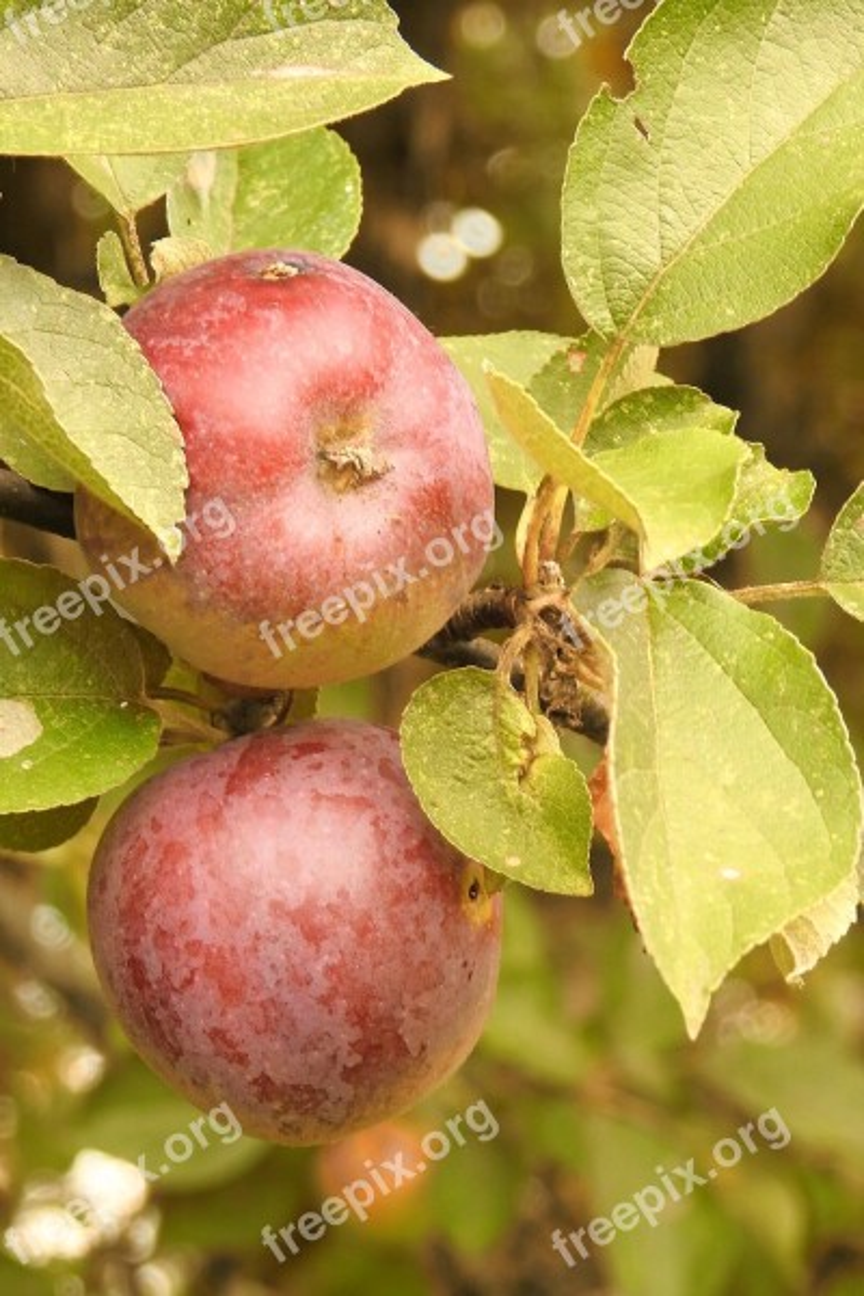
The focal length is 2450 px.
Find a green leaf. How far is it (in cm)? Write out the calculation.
Position in the image: (636, 471)
Opposite edges: (497, 409), (729, 508)
Span in the image = sqrt((729 - 497)^2 + (508 - 409)^2) = 252 px
Real span: about 4.1 cm
Depth = focal length * real span / span in the image = 2450 * 4.1 / 252 = 39.9 cm
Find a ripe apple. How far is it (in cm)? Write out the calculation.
Position in the image: (305, 476)
Opposite edges: (288, 251), (318, 683)
Span in the image = sqrt((318 - 288)^2 + (683 - 251)^2) = 433 px
Real span: about 7.5 cm
Depth = focal length * real span / span in the image = 2450 * 7.5 / 433 = 42.4 cm
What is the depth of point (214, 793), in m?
0.441
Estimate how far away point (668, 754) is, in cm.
40.8
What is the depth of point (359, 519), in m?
0.425
